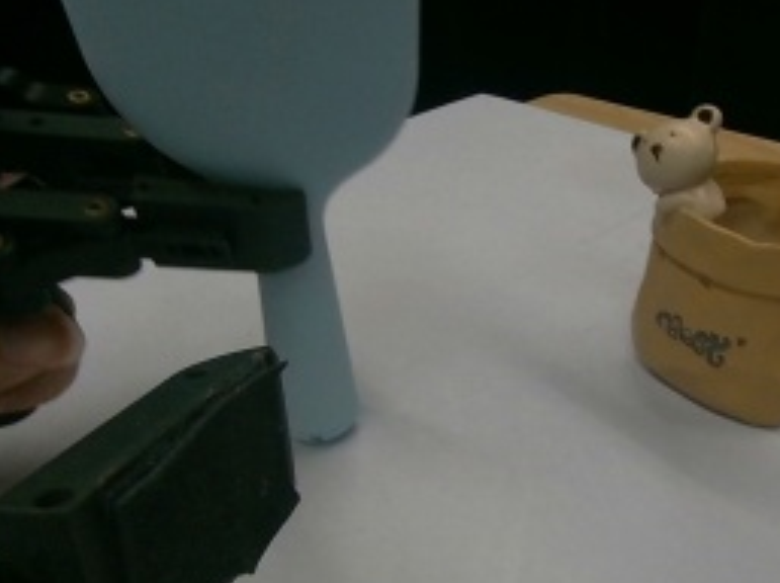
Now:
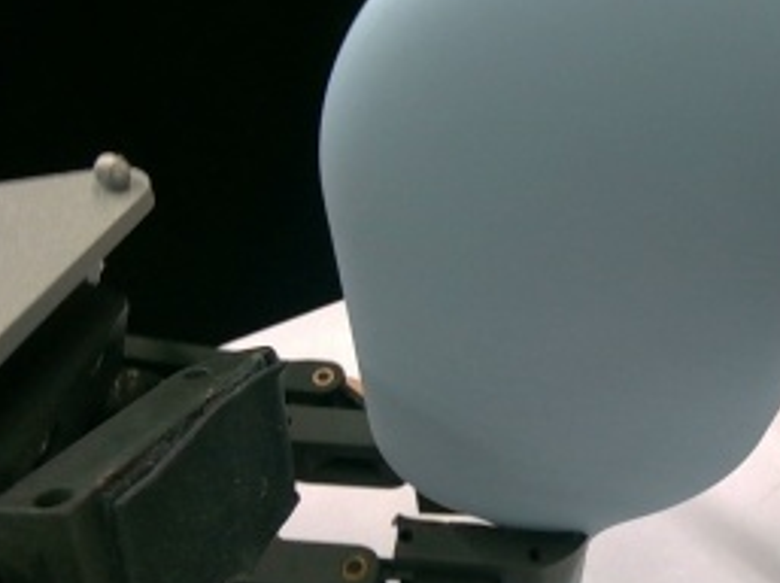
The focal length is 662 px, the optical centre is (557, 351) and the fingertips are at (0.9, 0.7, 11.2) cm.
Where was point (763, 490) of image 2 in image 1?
[574, 330]
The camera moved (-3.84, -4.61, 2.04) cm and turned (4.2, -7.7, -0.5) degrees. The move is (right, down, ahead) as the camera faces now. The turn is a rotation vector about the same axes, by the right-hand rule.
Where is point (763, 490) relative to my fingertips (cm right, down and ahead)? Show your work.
In image 1: (574, 330)
Lens distortion: small
Without the rotation = (574, 330) rotated by (-4.2, 7.7, 0.5) degrees = (664, 379)
Shift in y = 379 - 490 = -111 px
Pixels from centre = 379 - 351 = 28 px
Depth = (focal length × move down - pixels from centre × move ahead) / shift = (662 × (-4.61) - 28 × 2.04) / (-111) = (-3051.82 - 57.12) / (-111) = -3108.94 / (-111) = 28.0 cm
Right of the camera = (x - centre x) × depth / focal length = (763 - 557) × 28.0 / 662 = 8.7 cm
Down from the camera = (y - centre y) × depth / focal length = (490 - 351) × 28.0 / 662 = 5.9 cm
Offset = (right, down, depth) - fingertips = (8.7, 5.9, 28.0) - (0.9, 0.7, 11.2) = (7.8, 5.2, 16.8) cm
Between the fingers? no
